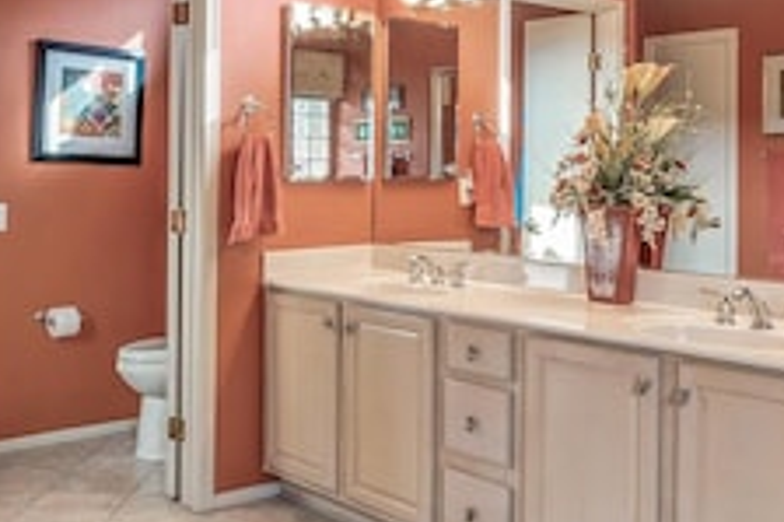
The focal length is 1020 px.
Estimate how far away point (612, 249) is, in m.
3.137
